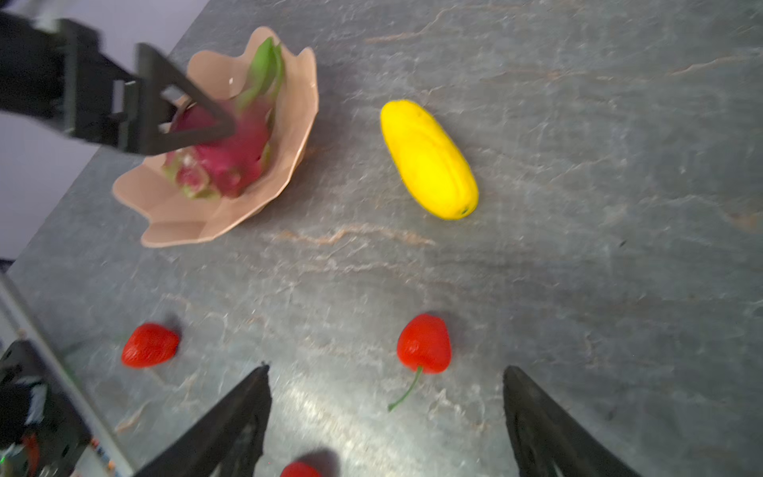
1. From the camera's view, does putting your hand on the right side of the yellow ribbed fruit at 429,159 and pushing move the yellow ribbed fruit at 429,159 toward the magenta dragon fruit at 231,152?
yes
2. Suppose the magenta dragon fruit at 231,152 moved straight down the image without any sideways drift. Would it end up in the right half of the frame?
no
